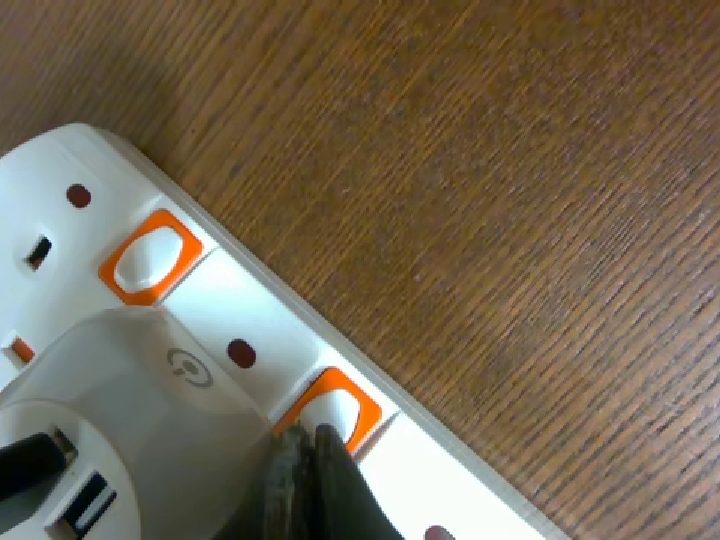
The camera is separated from the white adapter located at x=137, y=428 by 73 millimeters.
Comparing the orange switch located at x=344, y=405 with the surface at x=29, y=461, the object at greater depth is the orange switch located at x=344, y=405.
Looking through the camera, the surface at x=60, y=84 is about 139 millimeters away.
The distance of the surface at x=410, y=155 from the white adapter located at x=137, y=428 is about 87 millimeters.
Seen from the camera, the surface at x=632, y=458 lies at a depth of 115 millimeters.
The surface at x=38, y=270 is at a depth of 111 millimeters.
The surface at x=642, y=287 appears at a camera distance of 115 millimeters.
Seen from the camera, the surface at x=410, y=155 lies at a depth of 123 millimeters.
